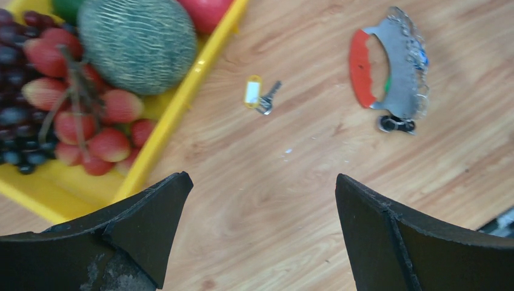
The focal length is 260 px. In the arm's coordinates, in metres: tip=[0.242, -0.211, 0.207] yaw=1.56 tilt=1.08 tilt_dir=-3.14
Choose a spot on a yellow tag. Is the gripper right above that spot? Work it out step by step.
Yellow tag: pixel (254, 83)
Going straight down, the gripper lands at: (261, 189)
Offset right in the image ≈ -0.012 m
Offset up in the image ≈ 0.145 m
Image right, in the arm's axes = (cos(yaw), sin(yaw)) = (cos(1.56), sin(1.56)) = (0.011, 1.000)
Image up, in the arm's axes = (-sin(yaw), cos(yaw)) = (-1.000, 0.011)
Move = offset right · image right + offset up · image up = -0.012 · (0.011, 1.000) + 0.145 · (-1.000, 0.011) = (-0.145, -0.010) m
Target = tip + move = (0.242, -0.211) + (-0.145, -0.010) = (0.097, -0.221) m
Distance to move = √((-0.145)² + (-0.010)²) = 0.145 m
Lined up (within 0.02 m)? 0.145 ≥ 0.02, so no
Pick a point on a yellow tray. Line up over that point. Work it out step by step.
Yellow tray: pixel (61, 193)
Going straight down, the gripper lands at: (261, 189)
Offset right in the image ≈ -0.247 m
Offset up in the image ≈ -0.010 m
Image right, in the arm's axes = (cos(yaw), sin(yaw)) = (cos(1.56), sin(1.56)) = (0.011, 1.000)
Image up, in the arm's axes = (-sin(yaw), cos(yaw)) = (-1.000, 0.011)
Move = offset right · image right + offset up · image up = -0.247 · (0.011, 1.000) + (-0.010) · (-1.000, 0.011) = (0.007, -0.247) m
Target = tip + move = (0.242, -0.211) + (0.007, -0.247) = (0.249, -0.458) m
Distance to move = √(0.007² + (-0.247)²) = 0.247 m
Lined up before the move (within 0.02 m)? 0.247 ≥ 0.02, so no
